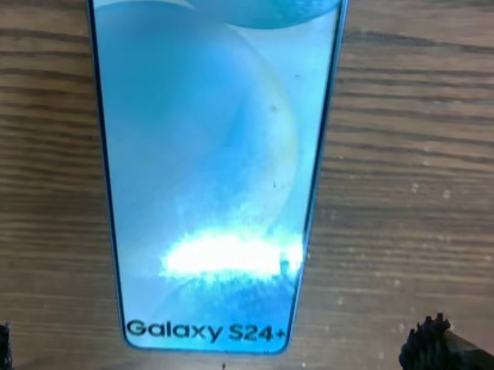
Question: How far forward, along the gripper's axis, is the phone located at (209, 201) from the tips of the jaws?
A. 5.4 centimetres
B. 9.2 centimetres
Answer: A. 5.4 centimetres

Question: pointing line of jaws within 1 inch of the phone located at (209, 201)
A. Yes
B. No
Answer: A. Yes

